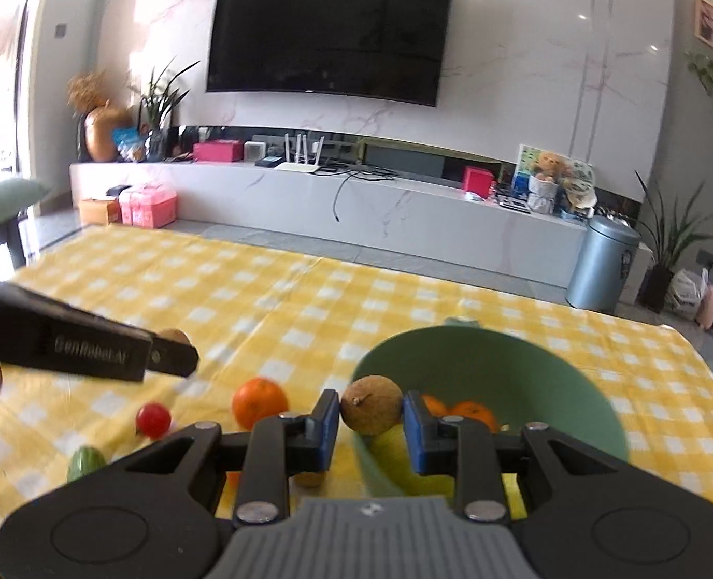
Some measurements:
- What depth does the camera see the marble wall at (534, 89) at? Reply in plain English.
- The camera is 1.55 meters from the marble wall at (534, 89).
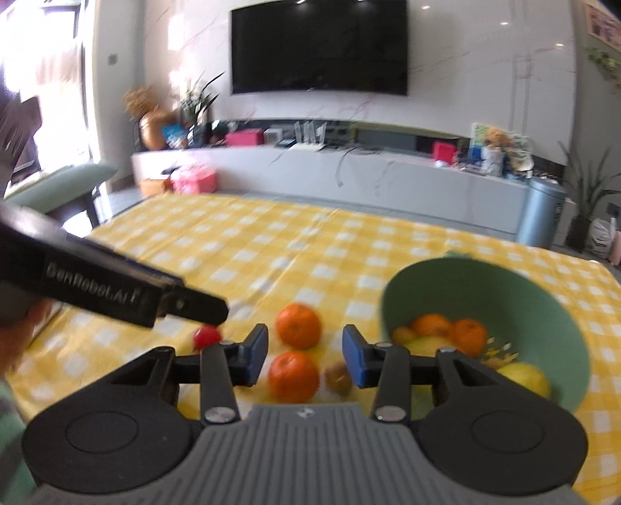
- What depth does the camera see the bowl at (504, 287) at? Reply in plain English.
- The camera is 0.25 meters from the bowl at (504, 287).
